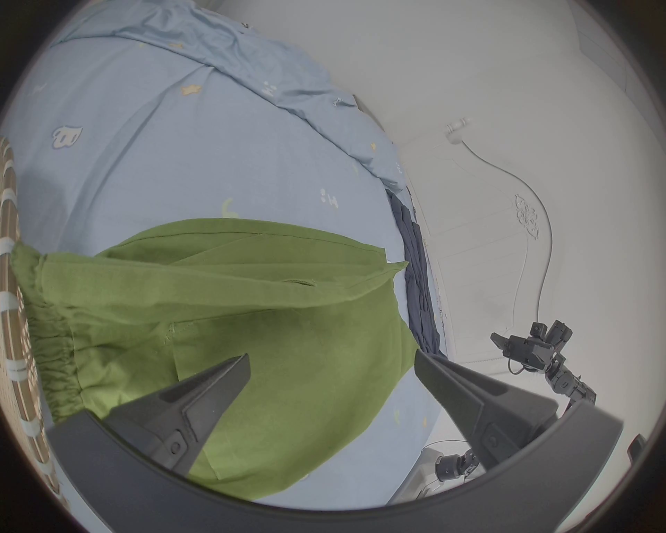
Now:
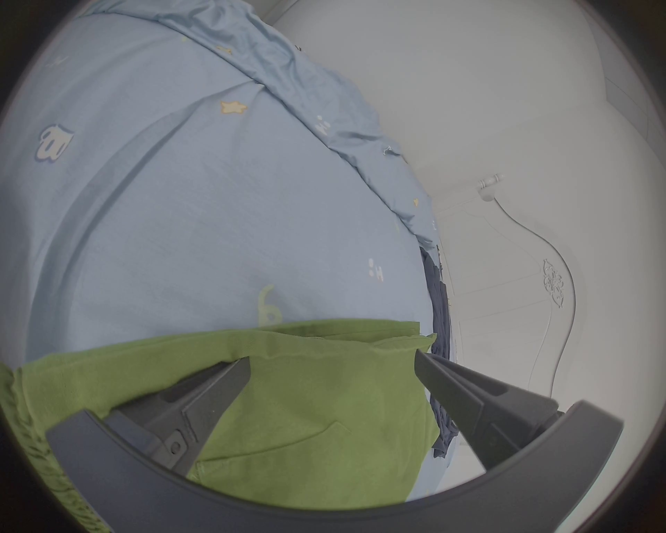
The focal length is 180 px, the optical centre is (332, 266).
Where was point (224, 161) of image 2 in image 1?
[190, 126]
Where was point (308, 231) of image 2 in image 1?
[259, 166]
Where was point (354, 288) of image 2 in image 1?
[305, 208]
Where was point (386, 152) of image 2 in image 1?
[337, 104]
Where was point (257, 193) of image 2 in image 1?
[216, 143]
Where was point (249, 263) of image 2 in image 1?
[214, 185]
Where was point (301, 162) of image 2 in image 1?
[251, 120]
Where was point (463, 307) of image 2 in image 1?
[440, 246]
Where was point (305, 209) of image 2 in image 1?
[255, 152]
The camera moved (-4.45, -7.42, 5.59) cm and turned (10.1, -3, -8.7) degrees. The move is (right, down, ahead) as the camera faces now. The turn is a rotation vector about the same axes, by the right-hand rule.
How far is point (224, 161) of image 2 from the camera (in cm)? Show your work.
Match in image 1: (190, 126)
Lens distortion: too large to triangulate
Depth ~ 13.4 cm
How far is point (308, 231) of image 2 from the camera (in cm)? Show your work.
Match in image 1: (259, 166)
Lens distortion: too large to triangulate
Depth ~ 19.5 cm
